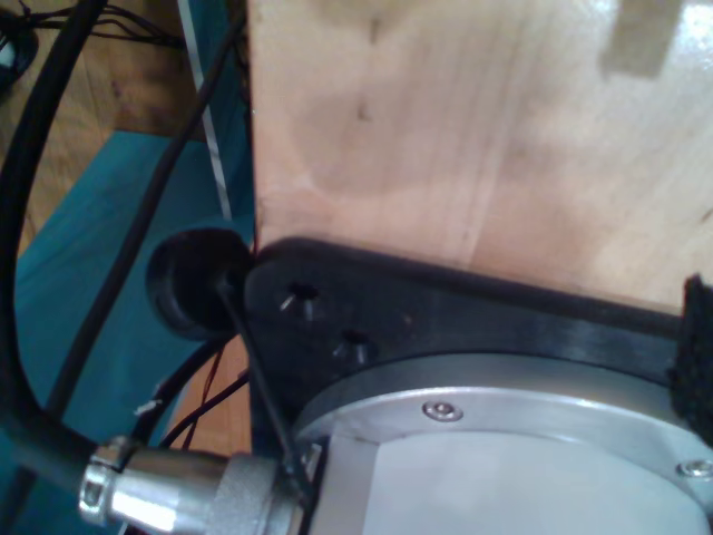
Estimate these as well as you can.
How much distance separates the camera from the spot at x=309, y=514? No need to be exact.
Maybe 6 in.
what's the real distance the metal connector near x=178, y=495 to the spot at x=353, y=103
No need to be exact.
Roughly 4 in.
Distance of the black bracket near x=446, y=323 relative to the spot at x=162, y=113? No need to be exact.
Just about 50 in.
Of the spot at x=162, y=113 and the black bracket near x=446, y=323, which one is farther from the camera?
I think the spot at x=162, y=113.
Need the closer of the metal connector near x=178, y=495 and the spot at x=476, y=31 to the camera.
That would be the spot at x=476, y=31.
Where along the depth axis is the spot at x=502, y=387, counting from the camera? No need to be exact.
Estimated at 5 in.
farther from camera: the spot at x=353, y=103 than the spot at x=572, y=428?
No.
